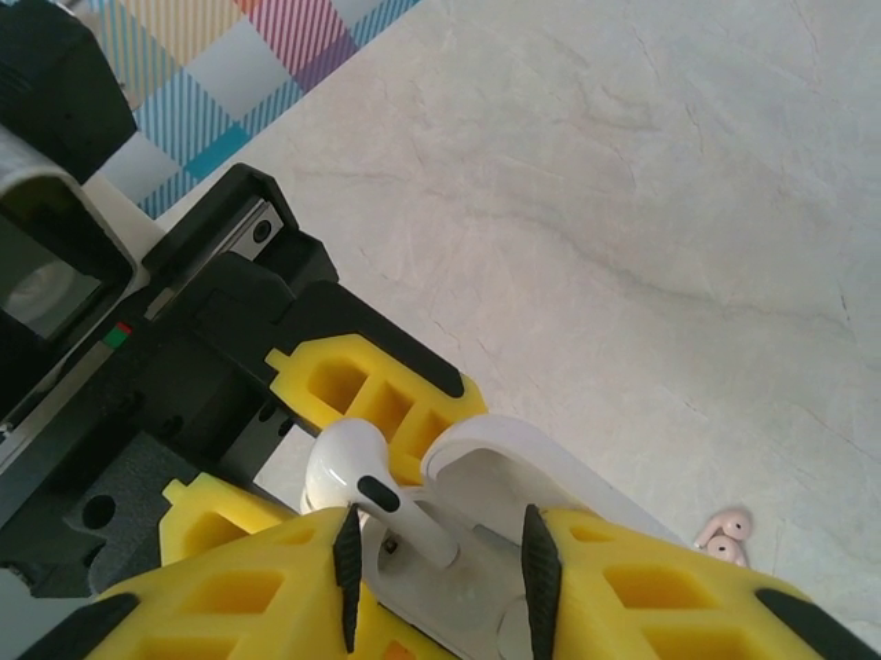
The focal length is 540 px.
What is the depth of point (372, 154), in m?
0.536
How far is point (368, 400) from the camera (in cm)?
10.6
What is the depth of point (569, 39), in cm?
50.0
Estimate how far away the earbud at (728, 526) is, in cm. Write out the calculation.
True size ≈ 2.7 cm
Endpoints: (702, 531), (751, 522)
Size in the image = √((751 − 702)² + (531 − 522)²) = 50 px
Distance = focal length × true size / size in the image = 540 × 2.7 / 50 = 29.2 cm
